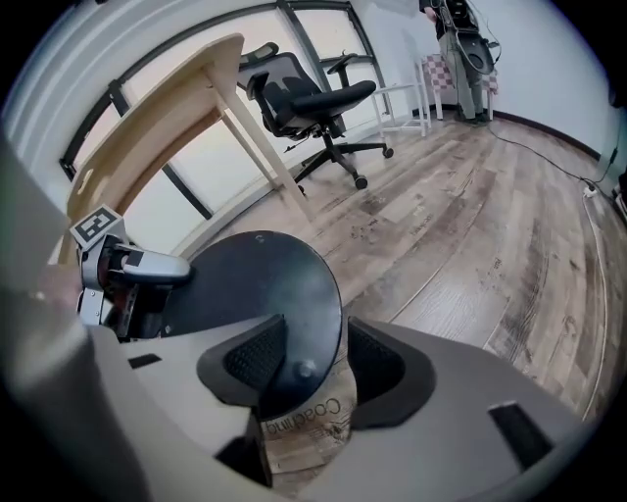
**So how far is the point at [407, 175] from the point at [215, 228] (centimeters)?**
137.9 cm

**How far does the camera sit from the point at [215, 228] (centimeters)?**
109.3 cm

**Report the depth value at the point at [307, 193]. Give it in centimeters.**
86.5 cm

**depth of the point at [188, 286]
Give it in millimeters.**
123 mm

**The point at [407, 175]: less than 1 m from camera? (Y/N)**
Y

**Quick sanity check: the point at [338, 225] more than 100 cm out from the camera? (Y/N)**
N

